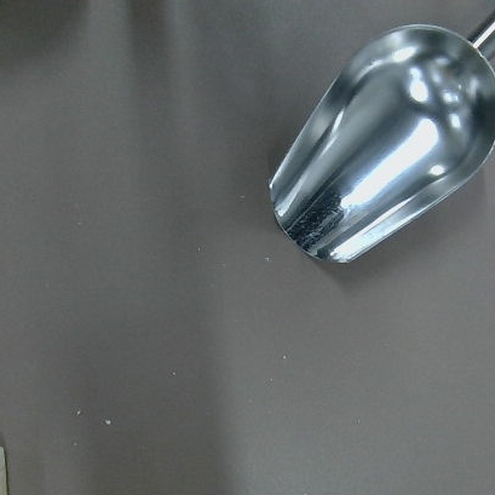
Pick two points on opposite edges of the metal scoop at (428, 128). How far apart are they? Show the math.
Actual size ≈ 9.7 cm
Endpoints: (348, 64), (478, 168)
Apparent size = √((478 - 348)² + (168 - 64)²) = 166 px
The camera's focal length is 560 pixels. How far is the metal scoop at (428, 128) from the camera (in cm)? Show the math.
Distance = focal length × actual size / apparent size = 560 × 9.7 / 166 = 32.7 cm
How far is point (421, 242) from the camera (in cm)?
35.6
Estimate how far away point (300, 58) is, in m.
0.360
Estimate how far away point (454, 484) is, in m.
0.352
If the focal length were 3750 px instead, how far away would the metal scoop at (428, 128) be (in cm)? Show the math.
Distance = focal length × actual size / apparent size = 3750 × 9.7 / 166 = 219.1 cm
